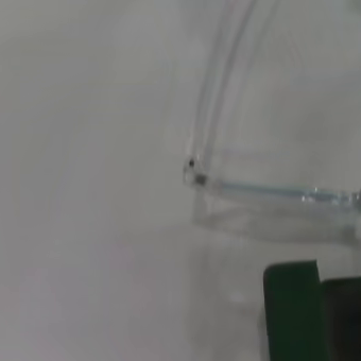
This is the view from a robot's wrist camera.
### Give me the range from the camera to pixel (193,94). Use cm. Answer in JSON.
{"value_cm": 31.0}

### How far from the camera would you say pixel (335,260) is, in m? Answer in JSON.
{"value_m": 0.267}

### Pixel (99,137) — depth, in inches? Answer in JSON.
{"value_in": 12.9}

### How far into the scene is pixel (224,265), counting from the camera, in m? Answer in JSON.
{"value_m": 0.286}

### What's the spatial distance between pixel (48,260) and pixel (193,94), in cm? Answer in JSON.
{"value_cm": 11.1}

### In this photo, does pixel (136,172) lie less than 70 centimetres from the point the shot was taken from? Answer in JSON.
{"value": true}

